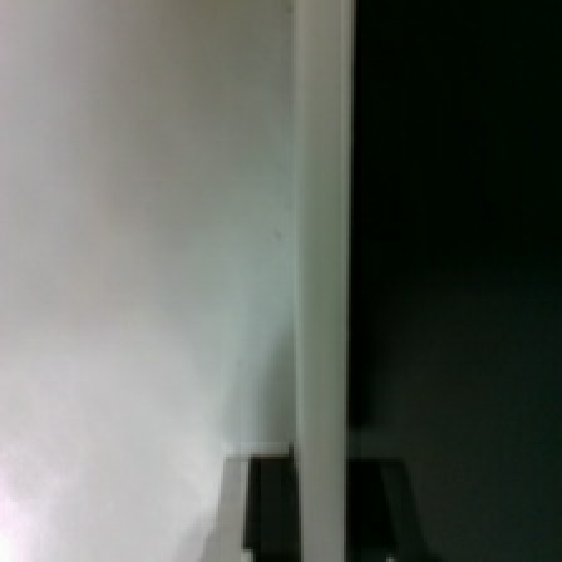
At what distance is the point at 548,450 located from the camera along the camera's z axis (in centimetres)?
9.8

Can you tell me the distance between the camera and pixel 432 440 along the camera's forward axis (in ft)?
0.322

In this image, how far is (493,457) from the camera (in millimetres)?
99

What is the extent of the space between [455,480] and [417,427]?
0.043 ft

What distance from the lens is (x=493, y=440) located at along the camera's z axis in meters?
0.098

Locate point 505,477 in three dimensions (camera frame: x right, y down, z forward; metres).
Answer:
(0.055, 0.028, 0.100)

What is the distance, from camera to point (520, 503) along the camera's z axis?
101 millimetres

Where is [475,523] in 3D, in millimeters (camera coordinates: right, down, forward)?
(49, 36, 103)

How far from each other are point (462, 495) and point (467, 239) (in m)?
0.038

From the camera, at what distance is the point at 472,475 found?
100 millimetres

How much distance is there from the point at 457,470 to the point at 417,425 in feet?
0.042

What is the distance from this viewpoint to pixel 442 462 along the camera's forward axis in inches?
3.91

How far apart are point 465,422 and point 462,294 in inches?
0.75

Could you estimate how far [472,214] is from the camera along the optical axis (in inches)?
3.47

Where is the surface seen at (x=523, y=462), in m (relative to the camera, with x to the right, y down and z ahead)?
(0.059, 0.026, 0.099)

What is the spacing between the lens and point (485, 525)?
4.04 inches
